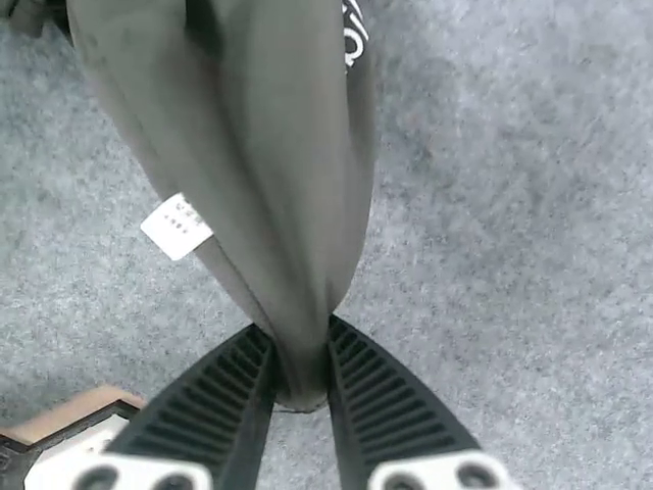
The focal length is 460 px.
(1) How far away from the viewer does the spot at pixel (521, 303) sit (m)?
Solution: roughly 0.280 m
(2) Give an estimate of the distance between the spot at pixel (521, 303) and the spot at pixel (32, 147). In m, please.
Solution: roughly 0.280 m
(3) Work out how far the spot at pixel (268, 322) is from the spot at pixel (192, 290). In m, please.
Solution: roughly 0.137 m
(4) the depth at the spot at pixel (268, 322) (m)?
Solution: roughly 0.129 m
(5) I'd like to know the distance between the spot at pixel (528, 140) and the spot at pixel (543, 50). In m, please.
Solution: roughly 0.047 m
(6) depth from camera for the spot at pixel (528, 140)
In m, please.
Solution: roughly 0.258 m
(7) How far off is the spot at pixel (32, 147) from whoever took this picture (m)?
Solution: roughly 0.226 m
